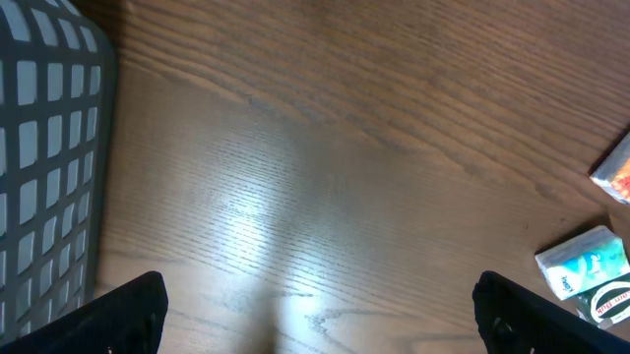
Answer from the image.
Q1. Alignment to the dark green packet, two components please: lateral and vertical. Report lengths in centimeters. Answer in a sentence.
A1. Shift 31.5 centimetres right and 20.6 centimetres down.

